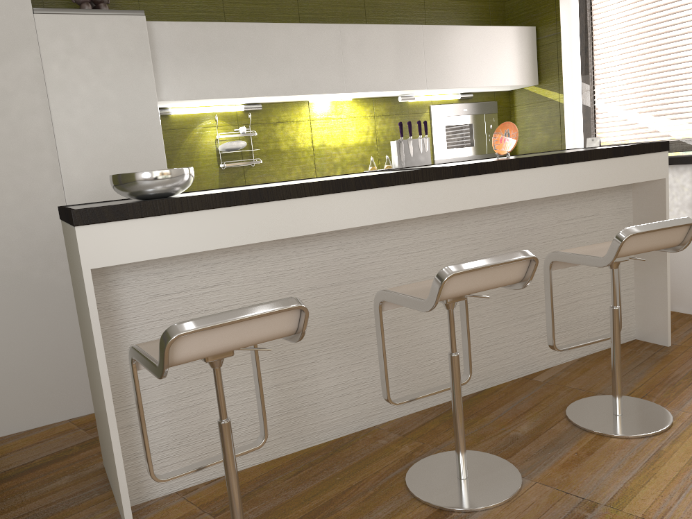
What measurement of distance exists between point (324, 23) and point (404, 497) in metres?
3.23

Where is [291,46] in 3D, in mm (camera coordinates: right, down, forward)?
(-333, -1308, 3790)

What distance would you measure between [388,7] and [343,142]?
41.2 inches

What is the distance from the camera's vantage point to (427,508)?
2.11 m

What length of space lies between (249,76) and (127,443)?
89.5 inches

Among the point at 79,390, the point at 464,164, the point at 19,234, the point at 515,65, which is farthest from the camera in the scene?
the point at 515,65

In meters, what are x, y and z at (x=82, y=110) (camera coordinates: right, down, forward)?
(-1.35, -0.76, 3.15)

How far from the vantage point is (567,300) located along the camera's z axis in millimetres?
3320

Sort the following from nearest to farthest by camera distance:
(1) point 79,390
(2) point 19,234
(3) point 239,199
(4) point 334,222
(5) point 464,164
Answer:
(3) point 239,199 → (4) point 334,222 → (5) point 464,164 → (2) point 19,234 → (1) point 79,390

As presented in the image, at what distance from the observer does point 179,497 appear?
2340mm

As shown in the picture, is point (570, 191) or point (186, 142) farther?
point (186, 142)

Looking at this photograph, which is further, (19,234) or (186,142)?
(186,142)

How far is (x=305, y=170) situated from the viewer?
14.0 feet

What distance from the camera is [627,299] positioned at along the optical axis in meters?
3.55

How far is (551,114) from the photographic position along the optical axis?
4.73 meters

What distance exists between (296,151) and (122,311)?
2252 mm

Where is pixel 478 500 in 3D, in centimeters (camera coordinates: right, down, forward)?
(45, 83, 210)

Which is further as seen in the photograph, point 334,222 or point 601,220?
point 601,220

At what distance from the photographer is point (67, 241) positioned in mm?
2356

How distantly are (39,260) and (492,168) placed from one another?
7.46 feet

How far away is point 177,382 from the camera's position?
2350 mm

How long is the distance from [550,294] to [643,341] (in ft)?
4.29

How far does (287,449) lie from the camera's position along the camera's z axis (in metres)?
2.60
